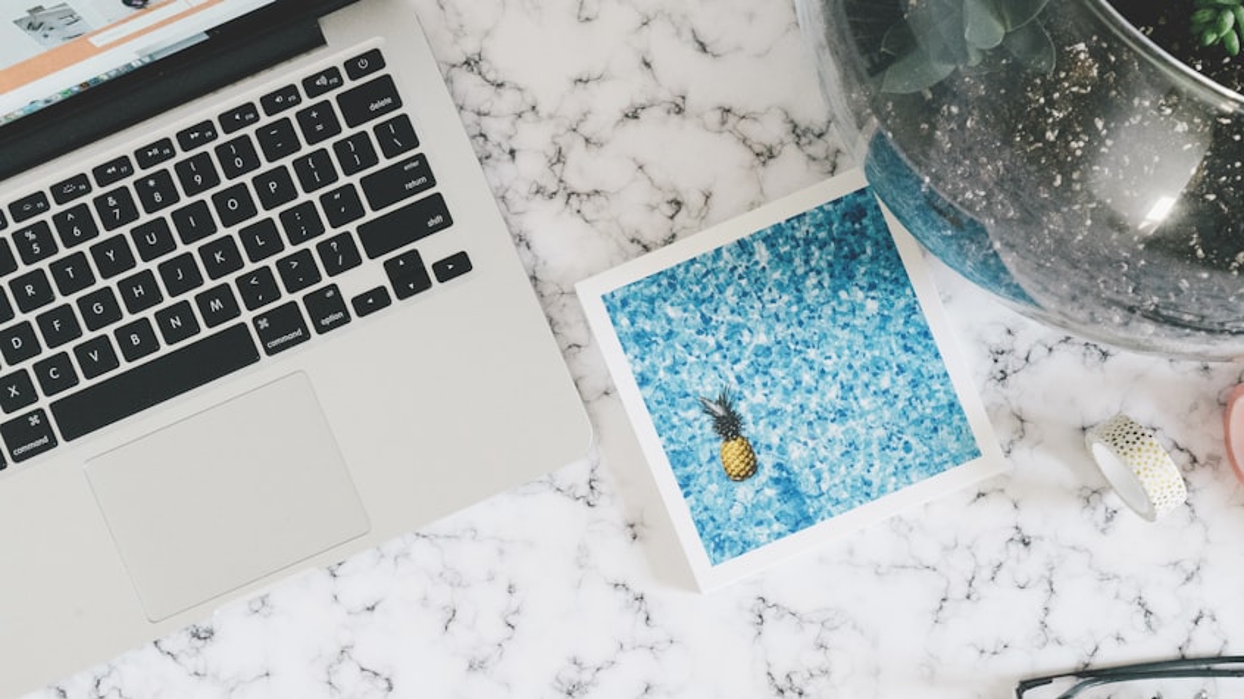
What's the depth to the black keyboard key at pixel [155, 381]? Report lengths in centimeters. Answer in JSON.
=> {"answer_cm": 63.3}
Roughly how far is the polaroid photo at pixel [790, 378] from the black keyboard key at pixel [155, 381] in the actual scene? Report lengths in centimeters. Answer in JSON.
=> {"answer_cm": 27.2}
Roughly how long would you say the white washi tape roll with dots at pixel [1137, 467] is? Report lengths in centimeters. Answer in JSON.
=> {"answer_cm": 4.8}
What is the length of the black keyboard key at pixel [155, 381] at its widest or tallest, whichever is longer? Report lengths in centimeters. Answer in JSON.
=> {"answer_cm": 9.1}
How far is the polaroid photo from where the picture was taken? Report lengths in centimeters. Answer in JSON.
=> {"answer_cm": 66.1}
